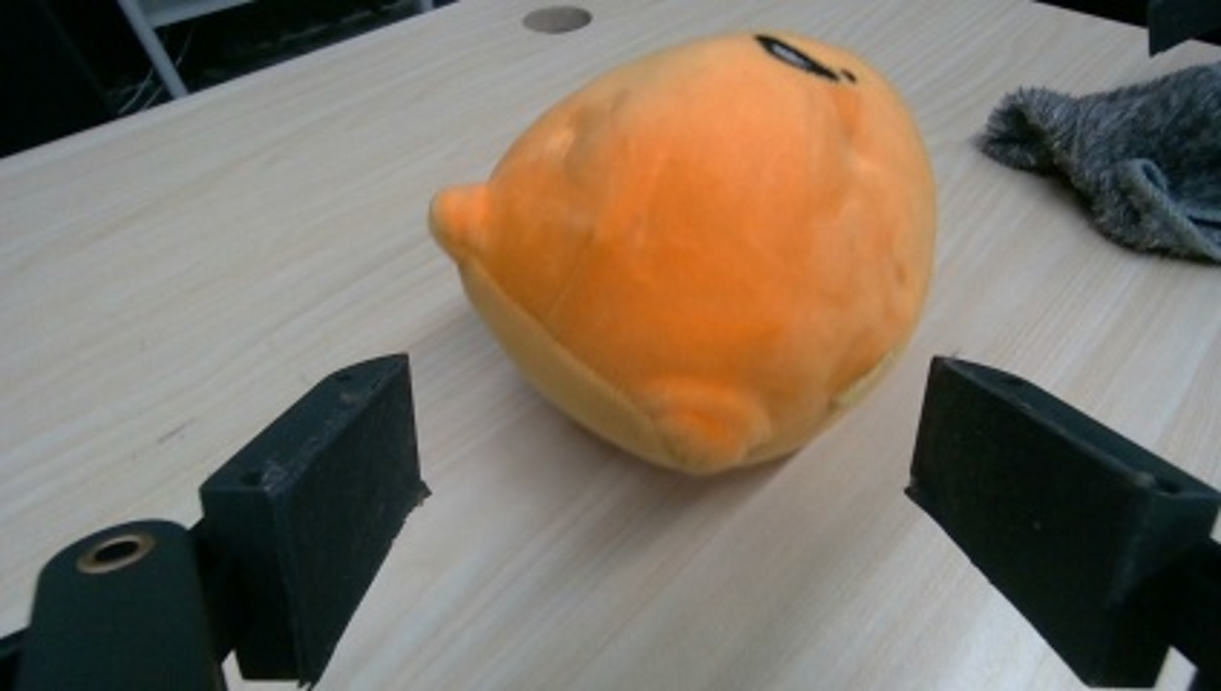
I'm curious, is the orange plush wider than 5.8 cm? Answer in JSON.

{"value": true}

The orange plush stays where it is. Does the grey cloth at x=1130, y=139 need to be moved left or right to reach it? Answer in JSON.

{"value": "left"}

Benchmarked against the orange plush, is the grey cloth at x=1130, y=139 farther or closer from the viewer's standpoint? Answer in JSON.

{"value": "farther"}

